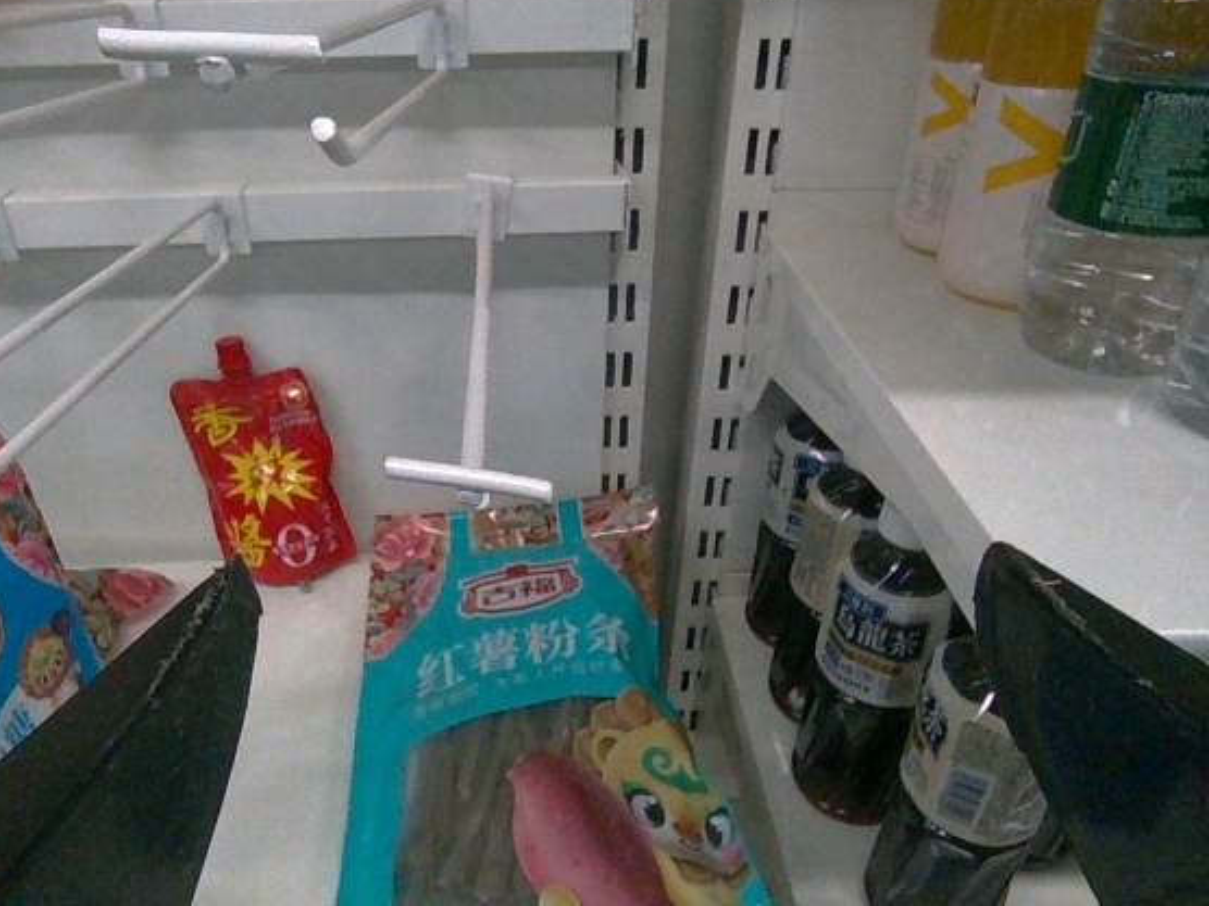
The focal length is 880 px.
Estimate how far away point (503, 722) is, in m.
0.453
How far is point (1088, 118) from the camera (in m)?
0.331
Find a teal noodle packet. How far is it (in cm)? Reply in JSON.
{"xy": [529, 774], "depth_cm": 41.9}
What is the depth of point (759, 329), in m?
0.540
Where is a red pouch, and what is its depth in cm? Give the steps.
Pixel: (255, 429)
Endpoints: (204, 479), (328, 438)
Apparent span = sqrt((328 - 204)^2 + (479 - 438)^2) = 131 px
Real span: about 8.6 cm
Distance from the camera = focal length * real span / apparent span = 880 * 8.6 / 131 = 57.8 cm
